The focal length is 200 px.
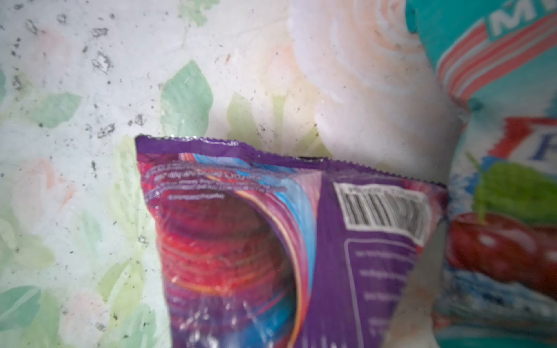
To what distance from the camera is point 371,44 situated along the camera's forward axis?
0.102 meters

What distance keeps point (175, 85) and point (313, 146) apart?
84 mm

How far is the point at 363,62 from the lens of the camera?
103 millimetres

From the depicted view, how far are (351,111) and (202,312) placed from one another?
0.347 feet

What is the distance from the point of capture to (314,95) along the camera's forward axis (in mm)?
106

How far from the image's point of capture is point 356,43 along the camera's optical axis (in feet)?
0.338

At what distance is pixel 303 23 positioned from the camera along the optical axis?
0.104 m

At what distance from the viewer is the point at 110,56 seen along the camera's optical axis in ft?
0.366

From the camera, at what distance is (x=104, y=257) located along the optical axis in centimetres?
11.9

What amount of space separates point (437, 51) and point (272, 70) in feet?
0.239

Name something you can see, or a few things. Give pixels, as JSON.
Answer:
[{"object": "purple packet", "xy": [271, 241]}, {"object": "teal packet", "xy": [500, 196]}]

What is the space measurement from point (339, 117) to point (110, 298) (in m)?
0.170

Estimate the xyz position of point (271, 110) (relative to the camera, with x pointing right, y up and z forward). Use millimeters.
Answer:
(-1, 38, 108)

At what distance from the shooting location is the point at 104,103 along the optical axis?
0.372ft

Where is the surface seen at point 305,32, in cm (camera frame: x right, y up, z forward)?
(1.7, 7.6, 10.4)
